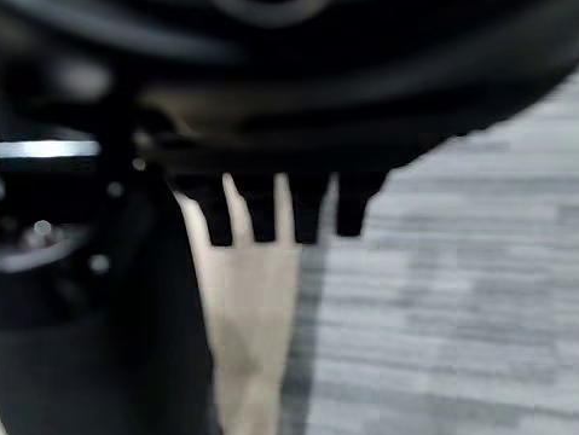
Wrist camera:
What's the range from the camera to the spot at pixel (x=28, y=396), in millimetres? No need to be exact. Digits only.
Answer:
68
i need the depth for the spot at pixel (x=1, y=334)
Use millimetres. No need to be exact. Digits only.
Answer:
62
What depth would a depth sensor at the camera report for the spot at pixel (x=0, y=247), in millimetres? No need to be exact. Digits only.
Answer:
65
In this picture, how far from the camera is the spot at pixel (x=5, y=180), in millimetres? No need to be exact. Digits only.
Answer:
65
